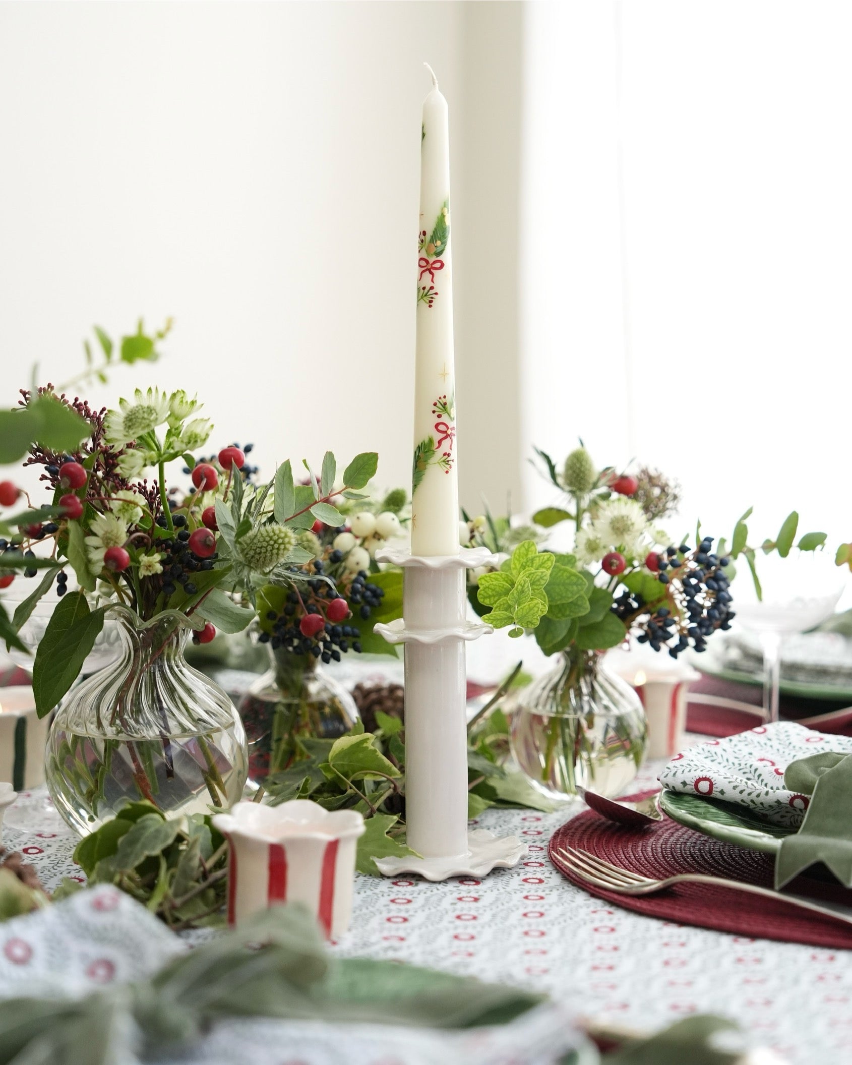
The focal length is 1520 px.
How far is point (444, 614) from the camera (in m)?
0.786
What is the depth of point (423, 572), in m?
0.786
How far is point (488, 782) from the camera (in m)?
0.915
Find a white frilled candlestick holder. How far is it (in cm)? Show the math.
Position in the image: (438, 720)
Endpoints: (428, 557), (447, 877)
Size in the image = √((447 - 428)² + (877 - 557)²) = 321 px
True size ≈ 16.6 cm
Depth = focal length × true size / size in the image = 1520 × 16.6 / 321 = 78.6 cm
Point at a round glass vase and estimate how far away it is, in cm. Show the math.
Position in the image: (145, 734)
Endpoints: (64, 819), (202, 674)
Size in the image = √((202 - 64)² + (819 - 674)²) = 200 px
True size ≈ 10.5 cm
Depth = focal length × true size / size in the image = 1520 × 10.5 / 200 = 79.8 cm
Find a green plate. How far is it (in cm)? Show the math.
Position in the image: (722, 821)
Endpoints: (659, 799), (780, 841)
Size in the image = √((780 - 659)² + (841 - 799)²) = 128 px
True size ≈ 6.6 cm
Depth = focal length × true size / size in the image = 1520 × 6.6 / 128 = 78.4 cm
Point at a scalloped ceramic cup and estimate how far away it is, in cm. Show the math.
Position in the image: (291, 860)
Endpoints: (213, 822), (354, 877)
Size in the image = √((354 - 213)² + (877 - 822)²) = 151 px
True size ≈ 6.7 cm
Depth = focal length × true size / size in the image = 1520 × 6.7 / 151 = 67.4 cm
